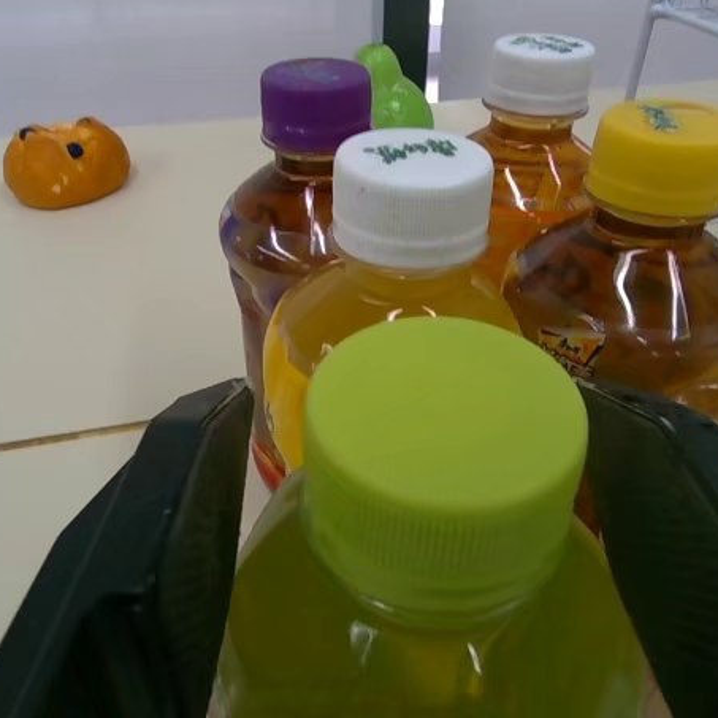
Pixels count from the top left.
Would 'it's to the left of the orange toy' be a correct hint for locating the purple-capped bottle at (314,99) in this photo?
no
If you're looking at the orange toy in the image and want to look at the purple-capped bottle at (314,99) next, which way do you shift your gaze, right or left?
right
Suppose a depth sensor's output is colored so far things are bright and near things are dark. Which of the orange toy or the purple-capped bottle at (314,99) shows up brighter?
the orange toy
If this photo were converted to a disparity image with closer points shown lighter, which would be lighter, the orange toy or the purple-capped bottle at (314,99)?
the purple-capped bottle
